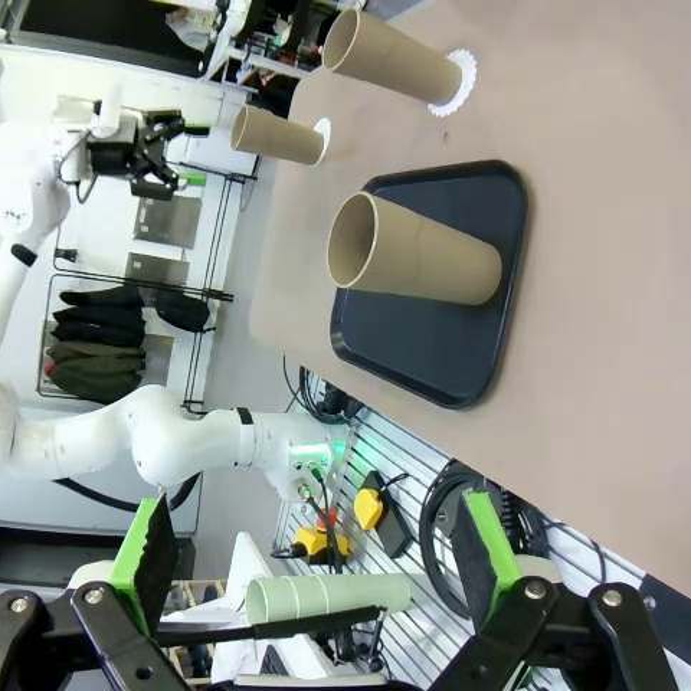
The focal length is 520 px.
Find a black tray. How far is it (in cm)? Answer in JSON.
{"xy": [434, 349], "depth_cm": 57.3}
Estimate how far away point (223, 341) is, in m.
4.144
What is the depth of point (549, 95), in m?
0.433
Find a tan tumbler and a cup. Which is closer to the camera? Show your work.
Tan tumbler: at (386, 248), depth ~ 41.4 cm
Cup: at (261, 133), depth ~ 84.5 cm
Compare the depths: 41.4 < 84.5
Answer: tan tumbler
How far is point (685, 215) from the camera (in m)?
0.305
